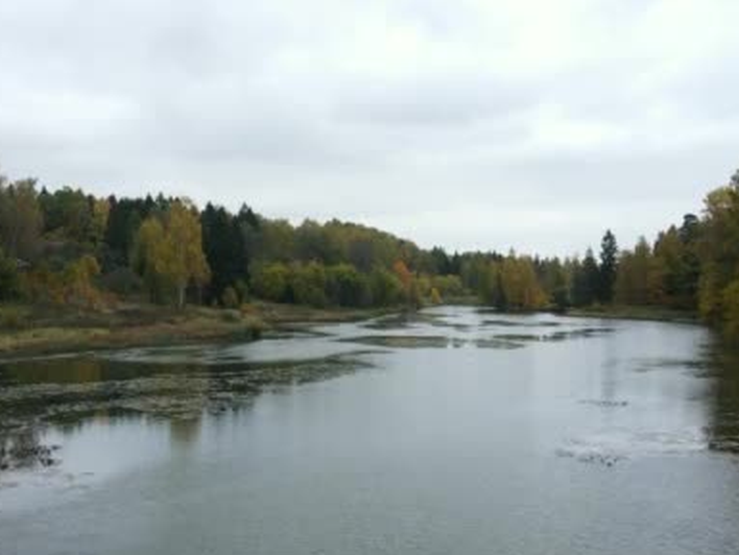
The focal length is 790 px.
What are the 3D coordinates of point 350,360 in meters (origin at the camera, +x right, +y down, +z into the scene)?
(-1.10, 4.62, 44.05)

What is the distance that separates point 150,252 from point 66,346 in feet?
80.8

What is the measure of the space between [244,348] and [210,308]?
26.4m

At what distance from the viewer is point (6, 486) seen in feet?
53.6

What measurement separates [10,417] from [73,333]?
2831 cm

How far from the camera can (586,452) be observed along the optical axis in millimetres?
20499

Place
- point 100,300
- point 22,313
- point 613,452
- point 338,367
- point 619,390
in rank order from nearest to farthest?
point 613,452
point 619,390
point 338,367
point 22,313
point 100,300

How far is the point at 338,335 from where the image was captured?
2682 inches

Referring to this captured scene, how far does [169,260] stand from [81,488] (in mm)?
55679

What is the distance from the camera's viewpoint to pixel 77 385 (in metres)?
32.2

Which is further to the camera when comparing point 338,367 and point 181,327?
point 181,327

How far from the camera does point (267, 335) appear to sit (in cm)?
6541

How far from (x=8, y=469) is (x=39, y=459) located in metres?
1.02

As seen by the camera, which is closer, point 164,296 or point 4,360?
point 4,360

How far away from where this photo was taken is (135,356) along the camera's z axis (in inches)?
1788

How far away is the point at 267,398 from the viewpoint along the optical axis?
2888 cm

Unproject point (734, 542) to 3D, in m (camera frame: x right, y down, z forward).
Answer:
(6.14, 4.48, 13.65)

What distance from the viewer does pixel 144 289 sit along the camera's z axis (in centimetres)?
7715

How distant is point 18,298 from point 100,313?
662 centimetres

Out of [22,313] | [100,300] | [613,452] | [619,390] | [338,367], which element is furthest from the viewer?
[100,300]

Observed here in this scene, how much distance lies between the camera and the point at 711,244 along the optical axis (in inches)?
2691

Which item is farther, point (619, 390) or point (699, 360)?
point (699, 360)

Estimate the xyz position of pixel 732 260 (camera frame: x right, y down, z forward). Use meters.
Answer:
(28.63, -1.33, 64.43)
